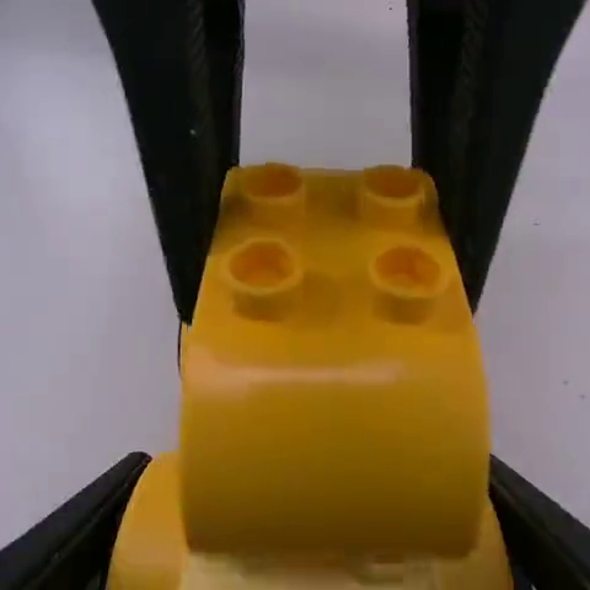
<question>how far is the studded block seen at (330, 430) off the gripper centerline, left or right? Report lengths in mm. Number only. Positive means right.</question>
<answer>+2</answer>
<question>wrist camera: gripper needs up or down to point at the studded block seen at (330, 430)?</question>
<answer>up</answer>
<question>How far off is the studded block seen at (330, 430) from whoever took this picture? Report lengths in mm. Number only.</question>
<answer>55</answer>
